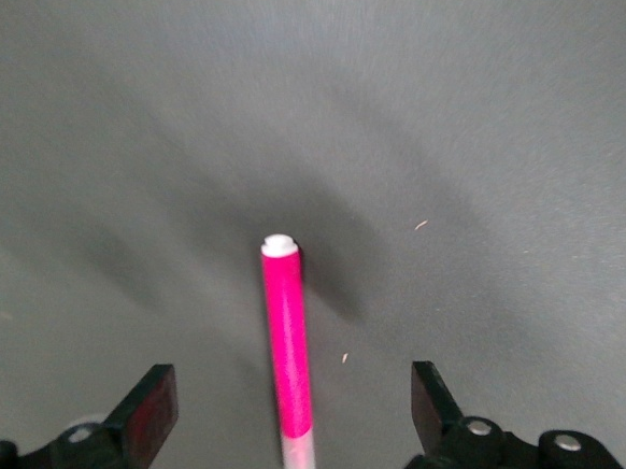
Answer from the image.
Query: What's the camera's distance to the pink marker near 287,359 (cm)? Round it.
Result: 18
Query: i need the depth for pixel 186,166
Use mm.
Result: 172
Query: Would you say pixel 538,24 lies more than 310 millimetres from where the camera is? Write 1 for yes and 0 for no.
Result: 0
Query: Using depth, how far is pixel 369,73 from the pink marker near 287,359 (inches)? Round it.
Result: 5
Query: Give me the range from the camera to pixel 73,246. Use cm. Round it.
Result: 19
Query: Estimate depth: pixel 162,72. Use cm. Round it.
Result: 16
